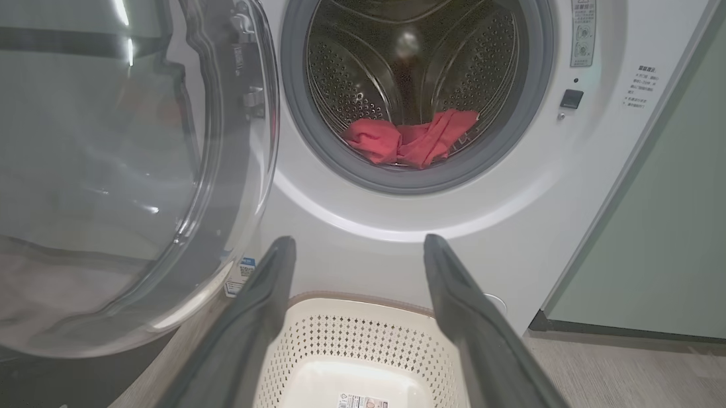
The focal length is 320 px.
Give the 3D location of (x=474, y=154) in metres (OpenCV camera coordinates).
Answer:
(0.165, -0.073, 0.483)

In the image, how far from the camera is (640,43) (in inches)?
14.56

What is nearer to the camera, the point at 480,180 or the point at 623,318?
the point at 480,180

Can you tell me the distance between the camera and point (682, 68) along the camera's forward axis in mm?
387

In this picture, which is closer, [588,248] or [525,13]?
[525,13]

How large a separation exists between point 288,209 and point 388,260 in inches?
7.70

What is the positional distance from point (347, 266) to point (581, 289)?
0.440 metres

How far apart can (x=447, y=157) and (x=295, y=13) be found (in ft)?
0.978

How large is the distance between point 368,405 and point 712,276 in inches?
26.15

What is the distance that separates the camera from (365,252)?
576 millimetres

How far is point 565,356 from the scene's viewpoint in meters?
0.670

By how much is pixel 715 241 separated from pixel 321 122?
2.240 feet

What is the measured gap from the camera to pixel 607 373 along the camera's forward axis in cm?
63.9

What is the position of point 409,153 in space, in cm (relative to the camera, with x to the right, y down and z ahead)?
(8.0, -8.6, 56.7)

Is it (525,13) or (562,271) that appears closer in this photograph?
(525,13)

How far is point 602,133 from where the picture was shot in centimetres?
42.5

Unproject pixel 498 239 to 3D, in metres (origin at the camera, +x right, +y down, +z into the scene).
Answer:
(0.224, 0.059, 0.529)

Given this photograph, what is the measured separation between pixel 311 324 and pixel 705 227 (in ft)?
2.235

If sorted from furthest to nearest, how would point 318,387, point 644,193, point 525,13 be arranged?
1. point 318,387
2. point 644,193
3. point 525,13

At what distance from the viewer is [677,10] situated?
349 mm

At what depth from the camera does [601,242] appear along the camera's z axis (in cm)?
52.7

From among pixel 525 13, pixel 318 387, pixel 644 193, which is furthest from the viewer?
pixel 318 387

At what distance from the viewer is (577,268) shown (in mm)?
563
